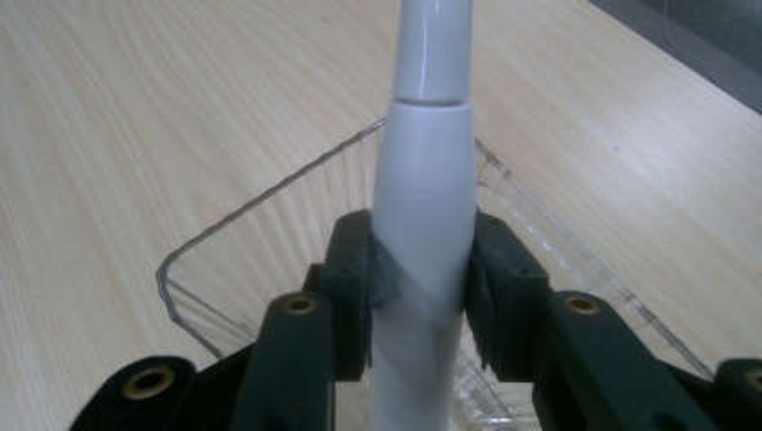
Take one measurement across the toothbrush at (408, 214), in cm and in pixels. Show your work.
Physical size ≈ 2.3 cm
Edge pixels: (372, 214), (475, 216)
Size in pixels = √((475 − 372)² + (216 − 214)²) = 103 px
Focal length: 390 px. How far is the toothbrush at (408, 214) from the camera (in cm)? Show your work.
Distance from the camera = focal length × physical size ÷ size in pixels = 390 × 2.3 ÷ 103 = 8.7 cm
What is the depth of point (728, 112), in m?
0.279
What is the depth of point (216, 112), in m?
0.261
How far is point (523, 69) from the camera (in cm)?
29.2
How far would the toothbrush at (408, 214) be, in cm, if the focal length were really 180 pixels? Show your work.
Distance from the camera = focal length × physical size ÷ size in pixels = 180 × 2.3 ÷ 103 = 4.0 cm
